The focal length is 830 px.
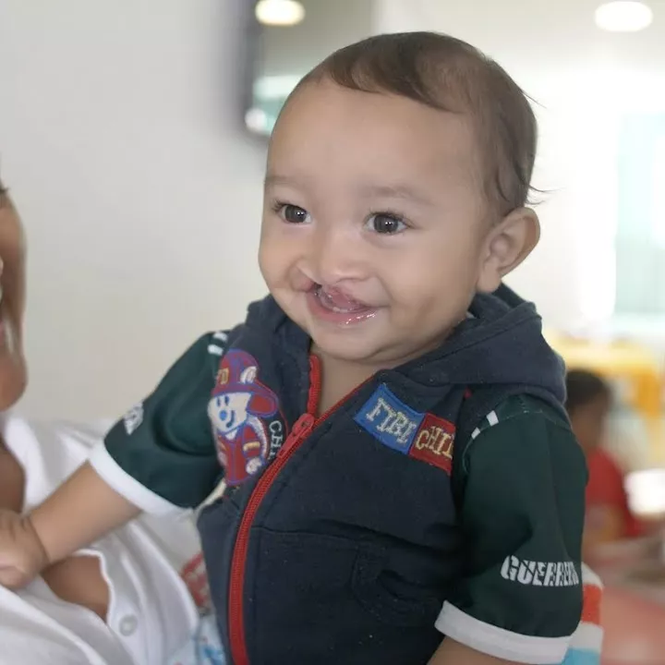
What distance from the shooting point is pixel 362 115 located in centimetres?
56

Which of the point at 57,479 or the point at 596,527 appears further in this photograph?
the point at 596,527

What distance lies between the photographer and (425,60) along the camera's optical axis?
1.90 feet

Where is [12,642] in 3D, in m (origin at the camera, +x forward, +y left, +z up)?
(0.62, 0.24, -0.23)

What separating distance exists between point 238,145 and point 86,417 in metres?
0.59

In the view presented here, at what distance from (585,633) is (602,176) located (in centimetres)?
158

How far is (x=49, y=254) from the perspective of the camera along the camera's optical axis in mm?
1452

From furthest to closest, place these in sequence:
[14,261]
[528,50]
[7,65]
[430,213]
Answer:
[528,50]
[7,65]
[14,261]
[430,213]

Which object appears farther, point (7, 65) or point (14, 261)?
point (7, 65)

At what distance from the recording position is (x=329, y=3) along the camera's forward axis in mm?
1591

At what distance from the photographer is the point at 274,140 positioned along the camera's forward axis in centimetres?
61

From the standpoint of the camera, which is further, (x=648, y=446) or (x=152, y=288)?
(x=648, y=446)

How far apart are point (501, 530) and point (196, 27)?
1.26 metres

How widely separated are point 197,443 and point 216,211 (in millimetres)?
944

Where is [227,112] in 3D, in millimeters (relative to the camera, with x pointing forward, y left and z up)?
(1599, 201, 422)

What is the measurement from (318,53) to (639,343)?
1.19 metres

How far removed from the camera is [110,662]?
68cm

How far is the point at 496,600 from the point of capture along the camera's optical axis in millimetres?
569

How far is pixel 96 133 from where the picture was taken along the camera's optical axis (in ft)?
4.83

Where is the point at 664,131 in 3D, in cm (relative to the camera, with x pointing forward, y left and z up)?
(217, -86, 52)

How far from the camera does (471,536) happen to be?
2.00 feet

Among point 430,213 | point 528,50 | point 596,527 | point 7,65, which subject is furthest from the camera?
point 528,50

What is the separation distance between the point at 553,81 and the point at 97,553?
167 cm
